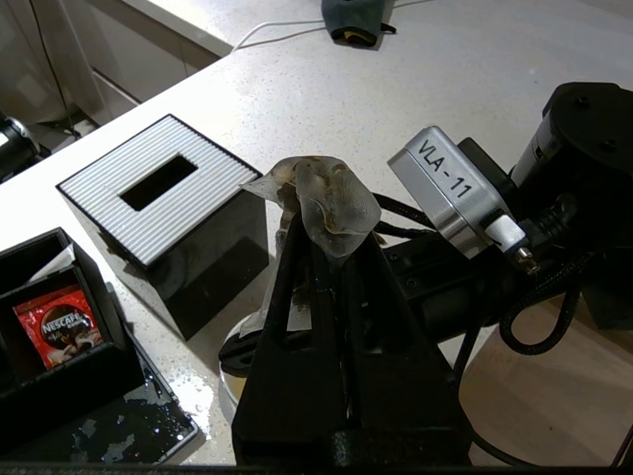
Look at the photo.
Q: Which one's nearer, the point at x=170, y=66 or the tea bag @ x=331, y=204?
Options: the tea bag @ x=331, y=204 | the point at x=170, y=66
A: the tea bag @ x=331, y=204
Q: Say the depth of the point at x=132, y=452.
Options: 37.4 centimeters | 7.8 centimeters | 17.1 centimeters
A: 37.4 centimeters
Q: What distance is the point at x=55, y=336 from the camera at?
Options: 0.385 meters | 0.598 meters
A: 0.385 meters
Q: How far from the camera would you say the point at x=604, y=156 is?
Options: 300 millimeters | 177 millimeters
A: 177 millimeters
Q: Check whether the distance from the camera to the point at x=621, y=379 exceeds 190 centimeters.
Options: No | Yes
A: No
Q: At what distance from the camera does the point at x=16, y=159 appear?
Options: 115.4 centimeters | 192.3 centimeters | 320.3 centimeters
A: 115.4 centimeters
